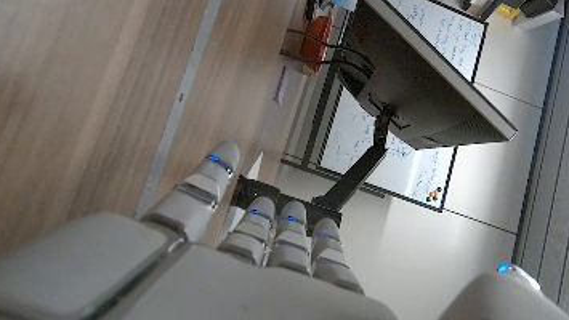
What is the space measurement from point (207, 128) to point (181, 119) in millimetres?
61

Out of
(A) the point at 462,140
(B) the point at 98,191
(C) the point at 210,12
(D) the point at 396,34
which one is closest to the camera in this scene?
(B) the point at 98,191

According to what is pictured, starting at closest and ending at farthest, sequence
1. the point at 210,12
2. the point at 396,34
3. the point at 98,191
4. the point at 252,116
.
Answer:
the point at 98,191 → the point at 210,12 → the point at 252,116 → the point at 396,34

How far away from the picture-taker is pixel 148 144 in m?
0.25

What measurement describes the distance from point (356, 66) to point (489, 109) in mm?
345

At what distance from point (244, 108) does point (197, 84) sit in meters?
0.16

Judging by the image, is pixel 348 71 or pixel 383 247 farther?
pixel 383 247

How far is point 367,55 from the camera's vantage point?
2.465 ft

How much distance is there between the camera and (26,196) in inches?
6.53

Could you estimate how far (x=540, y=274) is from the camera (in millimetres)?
1771

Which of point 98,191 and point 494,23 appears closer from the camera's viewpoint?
point 98,191

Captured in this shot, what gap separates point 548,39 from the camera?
7.379 feet

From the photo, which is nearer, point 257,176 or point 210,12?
point 210,12

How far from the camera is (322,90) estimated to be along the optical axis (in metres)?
2.10

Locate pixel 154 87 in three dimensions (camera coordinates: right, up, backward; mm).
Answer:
(-74, 40, -238)

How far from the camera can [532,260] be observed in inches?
73.37

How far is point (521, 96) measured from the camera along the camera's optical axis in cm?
221.1

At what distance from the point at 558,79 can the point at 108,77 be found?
2776mm

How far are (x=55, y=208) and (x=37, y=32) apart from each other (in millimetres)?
73

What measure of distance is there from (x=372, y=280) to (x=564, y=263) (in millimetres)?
1086

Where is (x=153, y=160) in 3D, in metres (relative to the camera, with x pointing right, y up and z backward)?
(-0.084, -0.002, -0.264)

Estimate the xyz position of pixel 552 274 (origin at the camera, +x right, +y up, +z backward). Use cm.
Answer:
(147.9, -58.7, -168.0)

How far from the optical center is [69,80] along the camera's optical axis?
0.557 ft
